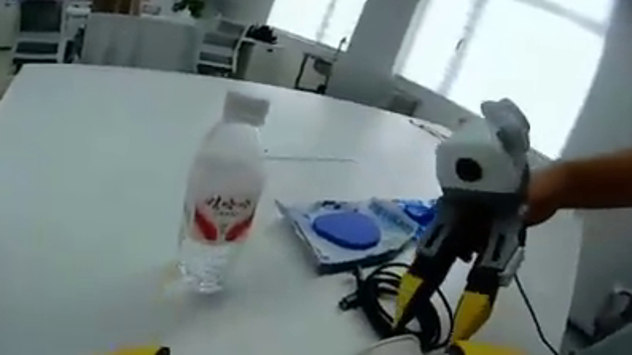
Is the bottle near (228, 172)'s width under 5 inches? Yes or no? yes
